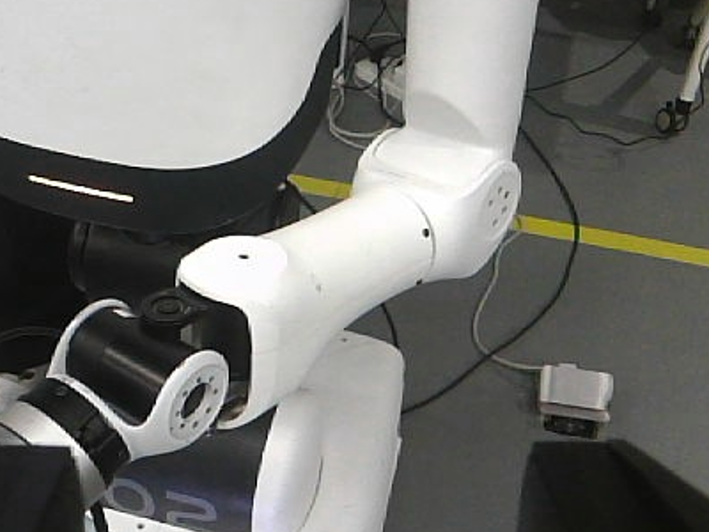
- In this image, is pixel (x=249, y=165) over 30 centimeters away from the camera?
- yes
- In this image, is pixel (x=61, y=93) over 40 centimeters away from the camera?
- yes
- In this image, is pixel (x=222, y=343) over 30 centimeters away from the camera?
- yes
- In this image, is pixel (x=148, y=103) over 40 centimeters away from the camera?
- yes
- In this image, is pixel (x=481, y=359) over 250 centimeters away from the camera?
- no
